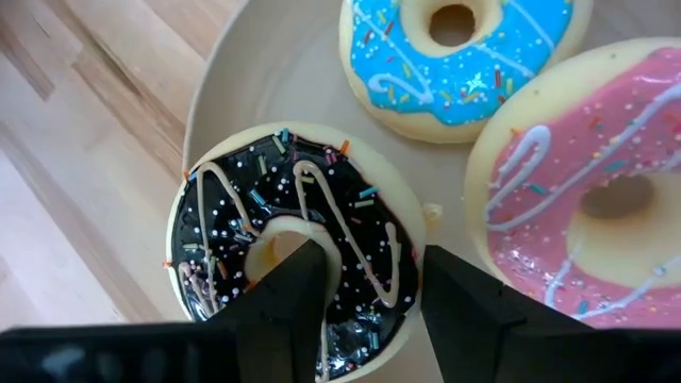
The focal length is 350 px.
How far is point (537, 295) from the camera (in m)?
0.107
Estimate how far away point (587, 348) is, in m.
0.042
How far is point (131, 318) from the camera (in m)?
0.184
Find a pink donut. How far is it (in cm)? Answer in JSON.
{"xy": [609, 137], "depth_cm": 8.6}
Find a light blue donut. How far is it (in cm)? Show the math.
Pixel: (458, 85)
Edges: (350, 63), (545, 63)
Span in the image = 545 - 350 = 195 px
Actual span ~ 6.2 cm
Depth = focal length * actual span / span in the image = 350 * 6.2 / 195 = 11.1 cm
